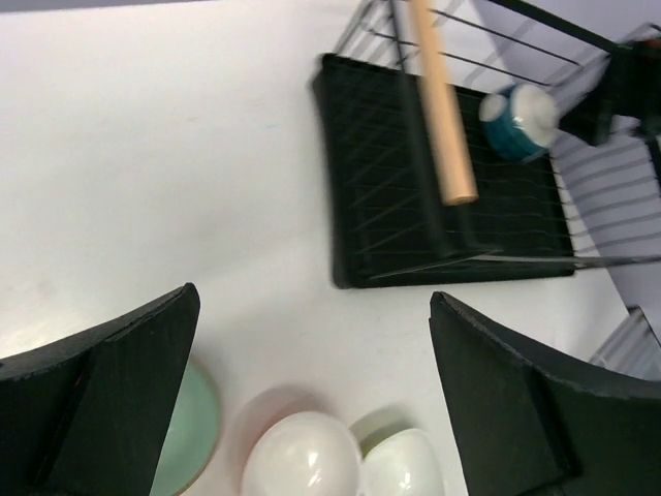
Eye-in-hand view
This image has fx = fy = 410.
- Let me know the depth of the point at <289, 406>.
- 425 mm.
- Given the point at <632, 352> and the point at <491, 381>, return the one farther from the camera.
- The point at <632, 352>.
- What's the distance to the point at <616, 249> from the camera position?
- 751 mm.
- Estimate how far from the lens the point at <556, 280> is.
- 671 mm.
- Farther one, the point at <446, 161> or the point at <355, 48>?
- The point at <355, 48>.
- What is the true 3D distance from the point at <632, 352> to the point at <446, 161>?
- 681 mm.
